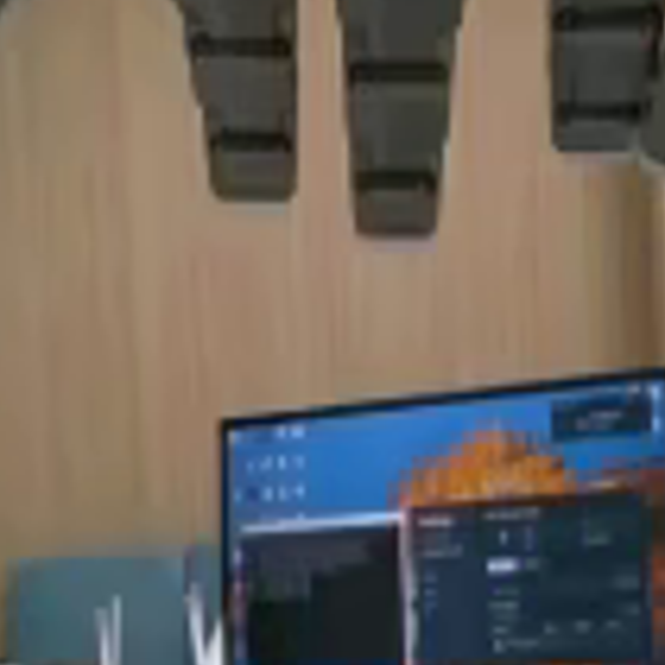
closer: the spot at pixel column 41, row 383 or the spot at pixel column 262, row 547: the spot at pixel column 262, row 547
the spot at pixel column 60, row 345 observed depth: 2.74 meters
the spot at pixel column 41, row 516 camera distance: 2.70 meters
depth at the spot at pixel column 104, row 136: 2.78 meters
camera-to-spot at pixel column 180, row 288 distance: 2.73 meters
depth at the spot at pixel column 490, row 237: 2.69 meters
